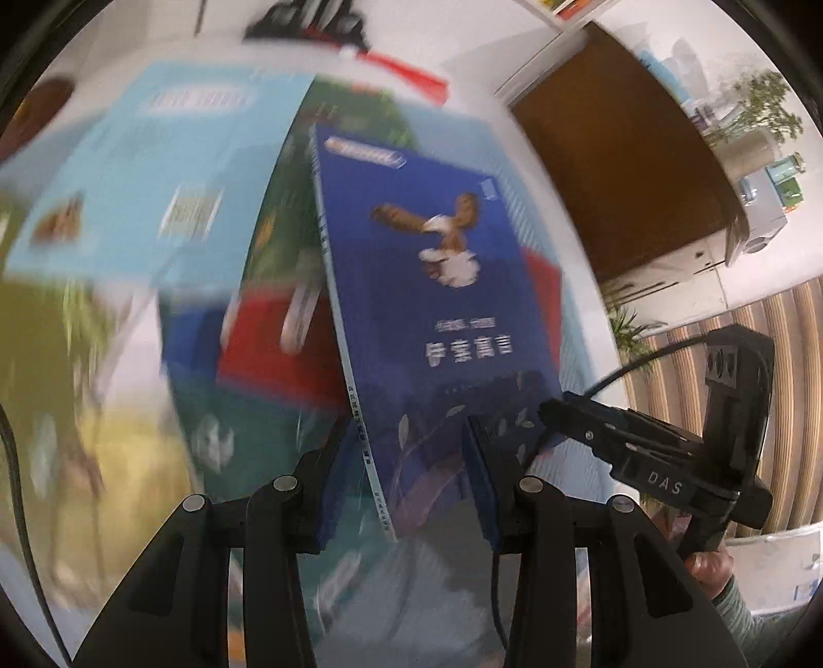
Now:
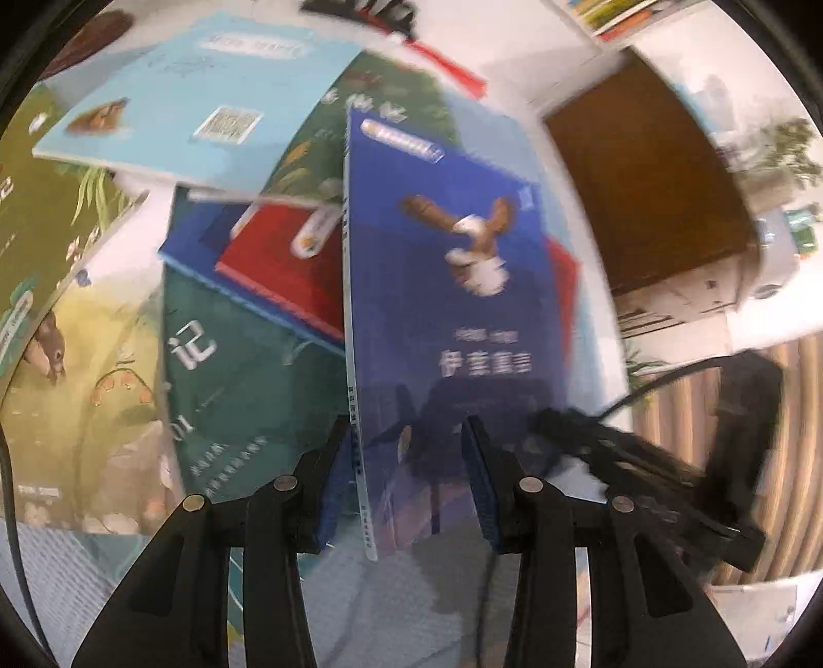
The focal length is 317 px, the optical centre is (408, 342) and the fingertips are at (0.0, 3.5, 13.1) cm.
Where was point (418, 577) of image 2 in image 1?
[433, 553]
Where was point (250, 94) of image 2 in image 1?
[206, 165]
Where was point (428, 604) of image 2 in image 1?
[443, 581]
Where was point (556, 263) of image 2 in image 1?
[527, 248]
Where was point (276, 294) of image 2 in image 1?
[280, 381]
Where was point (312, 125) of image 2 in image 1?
[275, 193]
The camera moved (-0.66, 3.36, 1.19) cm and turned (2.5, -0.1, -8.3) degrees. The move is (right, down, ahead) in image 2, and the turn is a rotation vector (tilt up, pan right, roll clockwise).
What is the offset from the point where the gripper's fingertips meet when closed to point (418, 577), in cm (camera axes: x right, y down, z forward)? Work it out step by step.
Match in image 1: (433, 553)
Lens distortion: too large to triangulate
Depth ≈ 13.2 cm
Right of the camera ≈ 0.6 cm
Down from the camera ≈ 12.2 cm
Offset = (right, down, depth) − fingertips = (0.6, 12.2, 13.2) − (0.0, 3.5, 13.1) = (0.6, 8.7, 0.1) cm
Is that point where the fingertips would close? no
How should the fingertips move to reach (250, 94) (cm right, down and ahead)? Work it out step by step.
Match in image 1: (206, 165)
Lens distortion: too large to triangulate
Depth ≈ 12.2 cm
Right of the camera ≈ -9.0 cm
Down from the camera ≈ -14.3 cm
Offset = (right, down, depth) − fingertips = (-9.0, -14.3, 12.2) − (0.0, 3.5, 13.1) = (-9.0, -17.8, -0.9) cm
Is that point where the fingertips would close? no
